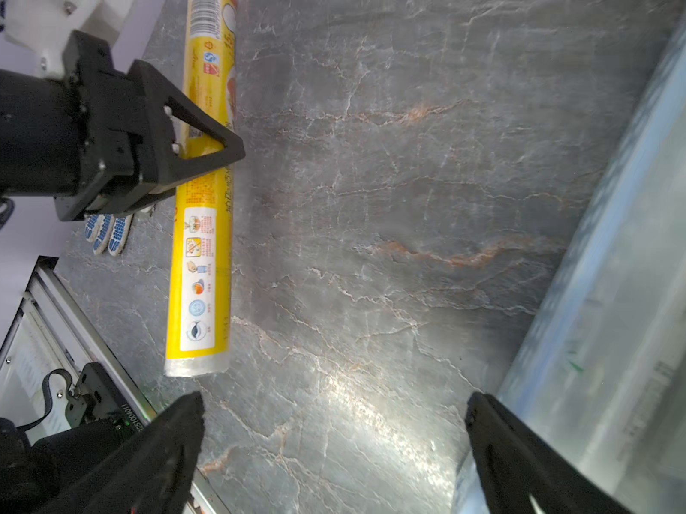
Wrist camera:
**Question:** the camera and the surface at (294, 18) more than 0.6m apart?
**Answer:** no

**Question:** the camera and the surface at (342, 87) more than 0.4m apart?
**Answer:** no

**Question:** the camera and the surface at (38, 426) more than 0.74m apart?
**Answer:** no

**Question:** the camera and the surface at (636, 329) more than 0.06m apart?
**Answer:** yes

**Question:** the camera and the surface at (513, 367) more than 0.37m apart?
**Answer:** no

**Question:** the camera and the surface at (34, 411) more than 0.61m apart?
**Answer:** no

